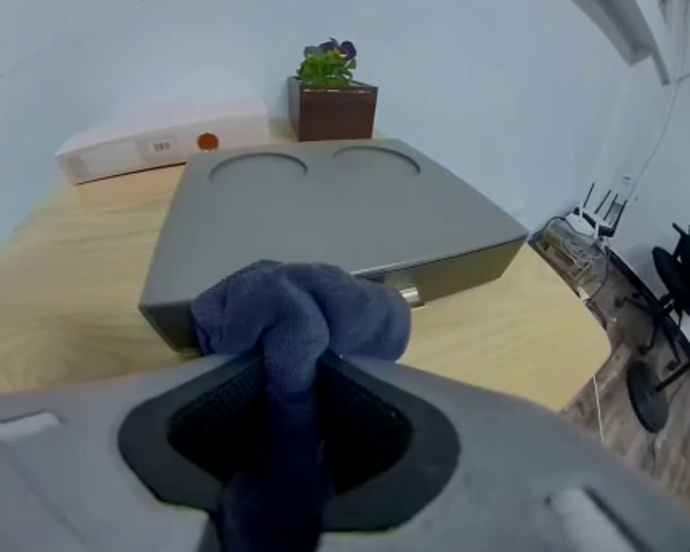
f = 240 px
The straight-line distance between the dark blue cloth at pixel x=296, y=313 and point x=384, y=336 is 4.6 centimetres.
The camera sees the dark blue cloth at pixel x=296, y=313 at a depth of 10.2 centimetres.
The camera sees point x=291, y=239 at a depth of 12.7 centimetres.
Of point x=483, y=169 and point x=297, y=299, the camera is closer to point x=297, y=299.
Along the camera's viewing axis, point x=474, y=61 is 49.5 centimetres out.
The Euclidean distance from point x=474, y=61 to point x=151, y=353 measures 87.6 centimetres.
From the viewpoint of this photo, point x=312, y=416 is 10.4 centimetres away.
